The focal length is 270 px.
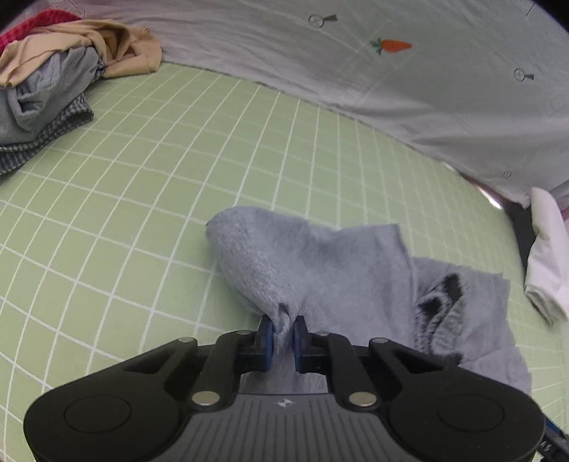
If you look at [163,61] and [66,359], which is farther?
[163,61]

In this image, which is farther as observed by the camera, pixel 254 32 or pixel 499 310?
pixel 254 32

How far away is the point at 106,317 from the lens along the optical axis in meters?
0.175

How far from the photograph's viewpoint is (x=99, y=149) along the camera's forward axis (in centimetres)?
24.2

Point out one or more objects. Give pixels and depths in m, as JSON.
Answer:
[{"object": "pale sheet", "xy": [391, 71], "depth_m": 0.383}, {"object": "carrot", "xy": [393, 45], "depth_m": 0.333}, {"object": "green grid mat", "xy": [142, 171], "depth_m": 0.249}, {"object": "grey sweatpants", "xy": [320, 270], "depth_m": 0.241}]

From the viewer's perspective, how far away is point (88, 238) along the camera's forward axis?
197mm

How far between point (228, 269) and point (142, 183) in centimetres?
15.0

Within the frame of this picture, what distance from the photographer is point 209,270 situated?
22.5 centimetres

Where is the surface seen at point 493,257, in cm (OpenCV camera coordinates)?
(42.6, -0.4, 41.6)

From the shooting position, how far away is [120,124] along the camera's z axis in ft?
0.885

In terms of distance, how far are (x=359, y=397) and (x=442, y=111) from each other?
1.940ft

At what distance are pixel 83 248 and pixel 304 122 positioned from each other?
0.359 meters

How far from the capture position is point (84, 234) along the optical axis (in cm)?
19.6

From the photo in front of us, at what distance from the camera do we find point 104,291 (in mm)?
183

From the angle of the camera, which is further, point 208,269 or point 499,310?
point 499,310

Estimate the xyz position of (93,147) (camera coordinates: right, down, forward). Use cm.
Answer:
(-23.2, -13.5, 24.1)

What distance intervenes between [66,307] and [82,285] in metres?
0.025

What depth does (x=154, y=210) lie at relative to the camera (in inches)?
9.15
